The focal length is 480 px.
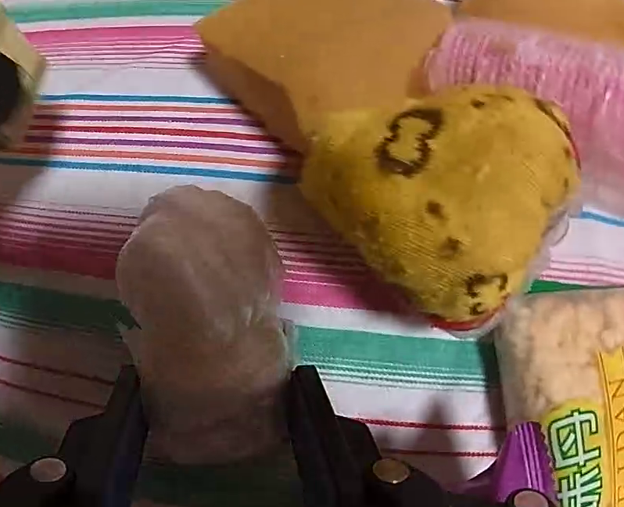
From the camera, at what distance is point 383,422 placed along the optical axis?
0.13 meters

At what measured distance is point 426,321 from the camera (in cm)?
14.0

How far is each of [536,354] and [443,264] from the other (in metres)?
0.05

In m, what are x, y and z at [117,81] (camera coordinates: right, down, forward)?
(-0.073, -0.067, 0.167)

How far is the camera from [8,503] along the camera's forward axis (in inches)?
2.29

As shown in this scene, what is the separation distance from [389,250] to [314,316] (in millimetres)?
49

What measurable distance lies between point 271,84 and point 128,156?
6.0 centimetres

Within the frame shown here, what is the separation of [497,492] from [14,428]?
13.7cm

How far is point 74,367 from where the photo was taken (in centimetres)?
12.9

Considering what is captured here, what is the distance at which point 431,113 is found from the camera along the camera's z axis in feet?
0.30

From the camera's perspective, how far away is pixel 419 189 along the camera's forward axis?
0.291 feet

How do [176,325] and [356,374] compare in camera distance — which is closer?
[176,325]

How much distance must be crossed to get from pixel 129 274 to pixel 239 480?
0.07 metres

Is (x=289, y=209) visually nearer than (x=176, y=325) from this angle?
No

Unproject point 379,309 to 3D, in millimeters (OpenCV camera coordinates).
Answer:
(20, 16, 140)

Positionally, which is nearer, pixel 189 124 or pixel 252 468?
pixel 252 468

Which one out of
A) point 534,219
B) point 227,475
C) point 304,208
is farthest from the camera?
point 304,208

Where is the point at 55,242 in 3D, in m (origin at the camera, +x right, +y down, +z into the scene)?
(-0.085, -0.004, 0.143)

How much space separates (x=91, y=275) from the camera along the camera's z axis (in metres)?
0.14

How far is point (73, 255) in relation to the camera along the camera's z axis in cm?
14.2

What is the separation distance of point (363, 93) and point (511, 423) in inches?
3.94

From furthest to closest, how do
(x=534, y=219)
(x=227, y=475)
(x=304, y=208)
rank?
1. (x=304, y=208)
2. (x=227, y=475)
3. (x=534, y=219)

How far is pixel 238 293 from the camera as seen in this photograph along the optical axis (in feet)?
0.30
